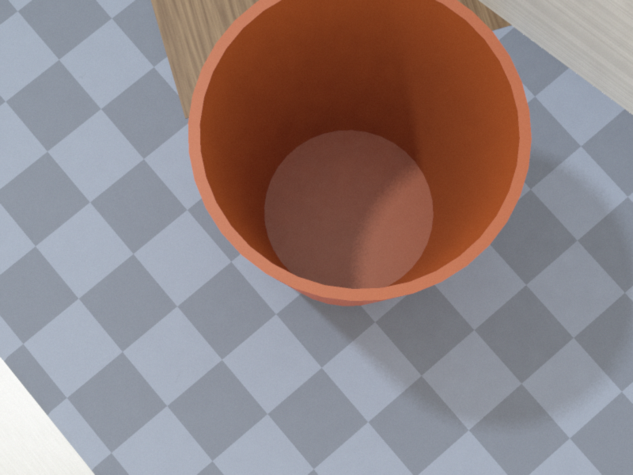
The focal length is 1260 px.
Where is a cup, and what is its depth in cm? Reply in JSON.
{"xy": [359, 142], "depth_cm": 41.6}
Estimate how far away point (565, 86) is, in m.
0.424
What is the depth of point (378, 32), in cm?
35.3
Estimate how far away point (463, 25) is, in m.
0.329
